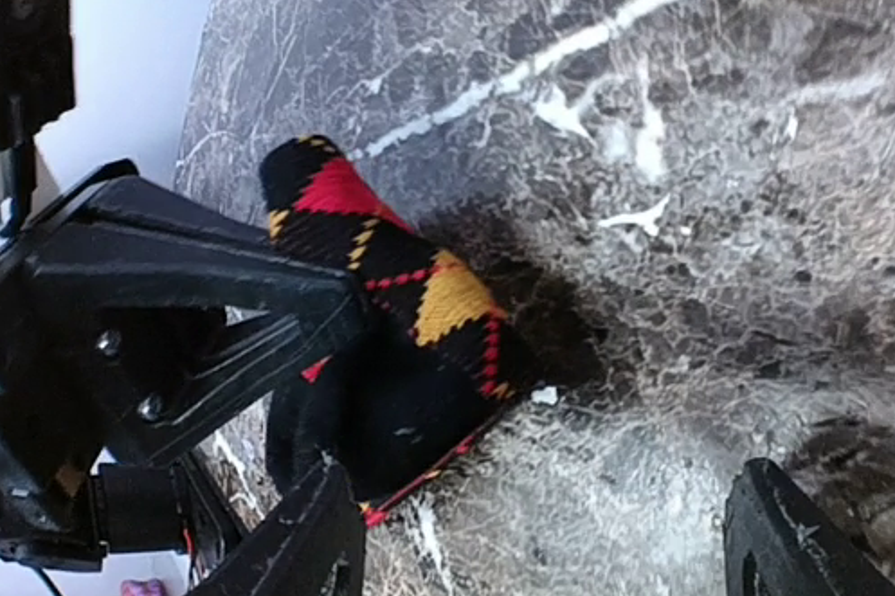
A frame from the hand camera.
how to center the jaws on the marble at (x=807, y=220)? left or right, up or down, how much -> Right: 1.8 inches, then up: 1.8 inches.
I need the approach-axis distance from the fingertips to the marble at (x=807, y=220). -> 1.1 inches.
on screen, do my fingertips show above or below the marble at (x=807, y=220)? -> Below.
